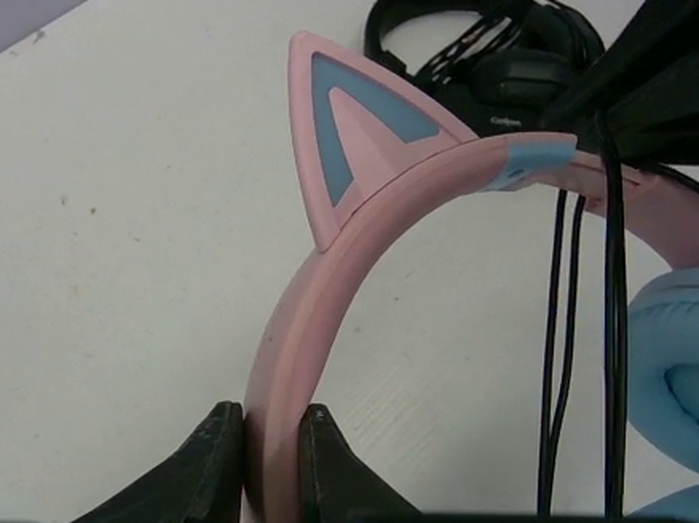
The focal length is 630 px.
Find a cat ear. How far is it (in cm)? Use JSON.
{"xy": [364, 125], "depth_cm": 14.8}
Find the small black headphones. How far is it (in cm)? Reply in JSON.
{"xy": [527, 47], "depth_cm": 50.3}
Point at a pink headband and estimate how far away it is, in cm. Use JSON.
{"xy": [375, 174], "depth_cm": 14.6}
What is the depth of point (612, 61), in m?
0.17
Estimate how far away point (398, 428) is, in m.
0.41
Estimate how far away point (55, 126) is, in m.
0.53
